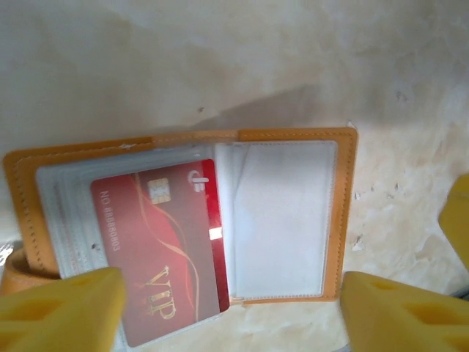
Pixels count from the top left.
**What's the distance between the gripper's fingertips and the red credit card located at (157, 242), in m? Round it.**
0.05m

